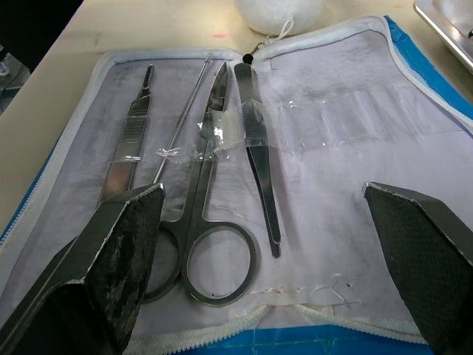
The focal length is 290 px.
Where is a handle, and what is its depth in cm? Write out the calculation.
Location: (208, 227)
Endpoints: (211, 306), (229, 223)
Span in the image = √((229 − 211)² + (306 − 223)²) = 85 px
Actual span ≈ 2.6 cm
Distance from the camera = focal length × actual span / span in the image = 290 × 2.6 / 85 = 8.9 cm
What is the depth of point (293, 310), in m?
0.079
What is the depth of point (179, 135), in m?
0.121
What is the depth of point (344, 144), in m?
0.111
